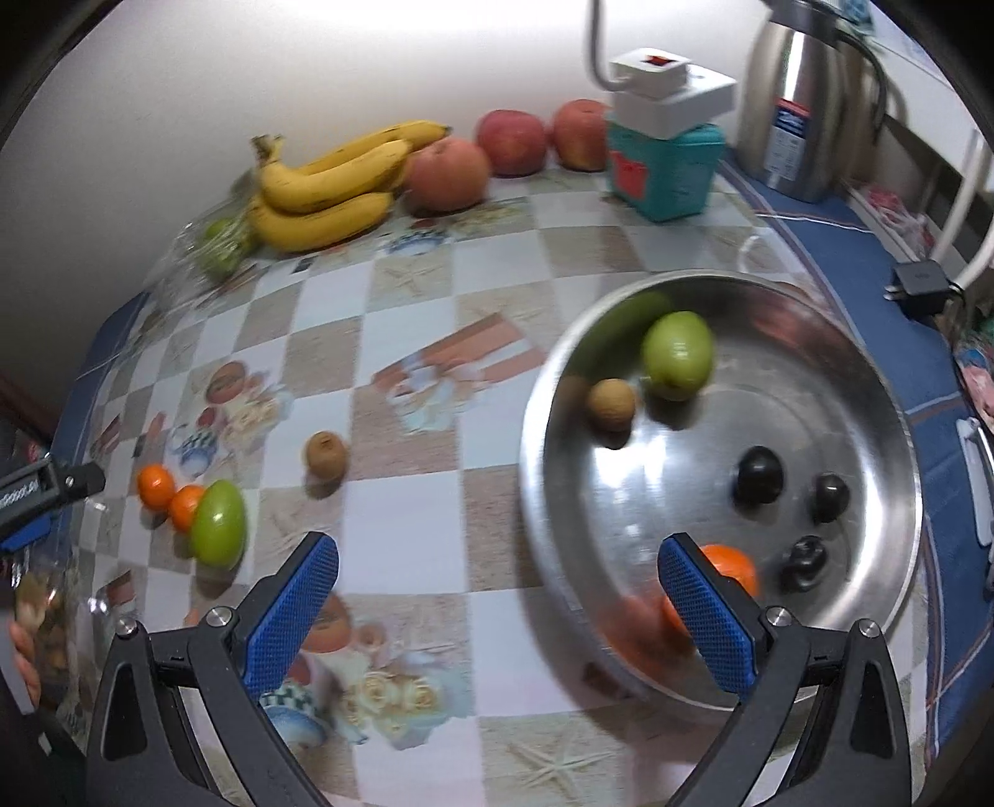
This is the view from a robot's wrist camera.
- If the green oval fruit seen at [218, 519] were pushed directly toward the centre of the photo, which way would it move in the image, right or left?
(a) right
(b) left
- (a)
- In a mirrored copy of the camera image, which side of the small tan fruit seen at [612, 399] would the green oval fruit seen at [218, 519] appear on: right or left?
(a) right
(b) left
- (a)
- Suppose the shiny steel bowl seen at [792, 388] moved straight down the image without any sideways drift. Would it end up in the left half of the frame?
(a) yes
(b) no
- (b)
